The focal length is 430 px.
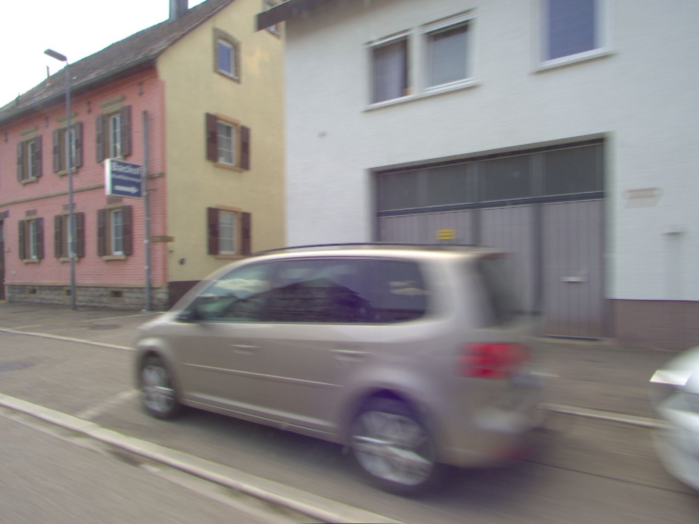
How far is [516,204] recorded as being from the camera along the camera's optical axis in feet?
26.2

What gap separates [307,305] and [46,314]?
45.3ft

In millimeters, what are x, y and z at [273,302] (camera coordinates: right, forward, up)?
(-613, 3455, -316)

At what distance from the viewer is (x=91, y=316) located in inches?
506

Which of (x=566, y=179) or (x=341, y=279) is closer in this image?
(x=341, y=279)

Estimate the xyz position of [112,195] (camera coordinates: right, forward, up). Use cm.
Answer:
(-677, 1228, 182)

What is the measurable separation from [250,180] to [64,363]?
10417 millimetres

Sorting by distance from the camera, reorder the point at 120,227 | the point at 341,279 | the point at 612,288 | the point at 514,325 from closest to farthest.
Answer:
the point at 514,325, the point at 341,279, the point at 612,288, the point at 120,227

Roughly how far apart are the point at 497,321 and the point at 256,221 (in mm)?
14629

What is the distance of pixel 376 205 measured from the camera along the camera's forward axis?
950 centimetres

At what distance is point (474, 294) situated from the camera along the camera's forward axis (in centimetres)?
271

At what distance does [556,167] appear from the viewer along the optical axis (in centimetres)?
767

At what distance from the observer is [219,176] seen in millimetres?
15019

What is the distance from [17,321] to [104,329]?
3.75m

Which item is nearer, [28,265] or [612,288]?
[612,288]

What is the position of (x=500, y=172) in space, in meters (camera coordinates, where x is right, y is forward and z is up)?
(2.85, 8.13, 1.62)

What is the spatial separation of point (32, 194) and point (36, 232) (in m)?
1.49

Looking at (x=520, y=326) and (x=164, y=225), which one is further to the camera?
(x=164, y=225)

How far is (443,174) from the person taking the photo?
8753mm

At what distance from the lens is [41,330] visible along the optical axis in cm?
1049

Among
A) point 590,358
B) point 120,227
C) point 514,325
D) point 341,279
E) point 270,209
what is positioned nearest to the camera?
point 514,325

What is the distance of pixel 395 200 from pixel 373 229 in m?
0.78

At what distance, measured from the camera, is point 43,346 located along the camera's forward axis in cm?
841
